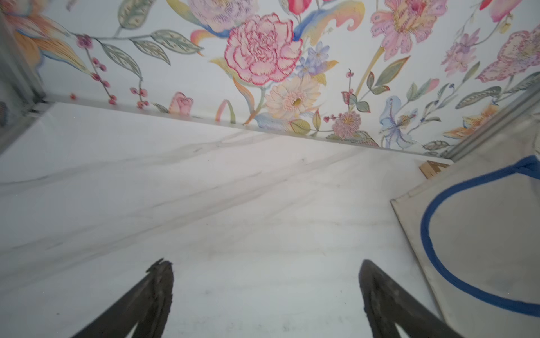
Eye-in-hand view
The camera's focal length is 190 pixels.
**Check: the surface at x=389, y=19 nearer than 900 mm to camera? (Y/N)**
Y

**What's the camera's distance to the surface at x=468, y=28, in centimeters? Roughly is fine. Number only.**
41

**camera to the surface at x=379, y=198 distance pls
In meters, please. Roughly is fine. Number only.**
0.43

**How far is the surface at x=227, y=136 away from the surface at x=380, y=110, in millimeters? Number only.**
438

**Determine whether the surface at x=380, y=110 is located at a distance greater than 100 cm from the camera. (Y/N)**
N

